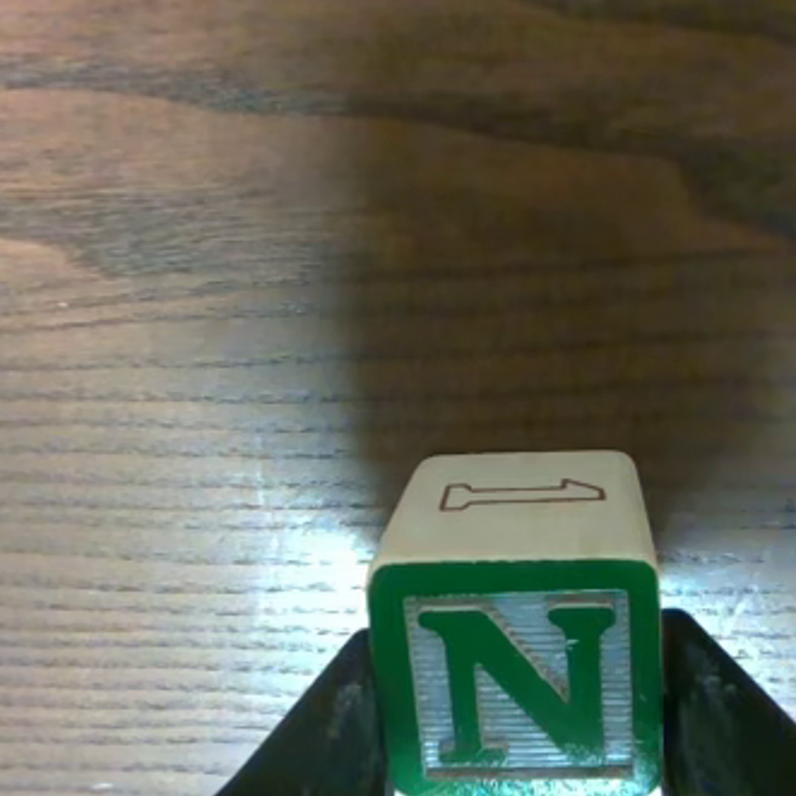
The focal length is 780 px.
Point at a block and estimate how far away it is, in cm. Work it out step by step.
Position in the image: (513, 587)
Opposite edges: (371, 626), (657, 626)
Span in the image = 657 − 371 = 286 px
True span ≈ 3.0 cm
Distance from the camera = focal length × true span / span in the image = 780 × 3.0 / 286 = 8.2 cm
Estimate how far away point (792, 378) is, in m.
0.101
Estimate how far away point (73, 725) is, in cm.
12.5
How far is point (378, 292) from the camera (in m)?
0.102
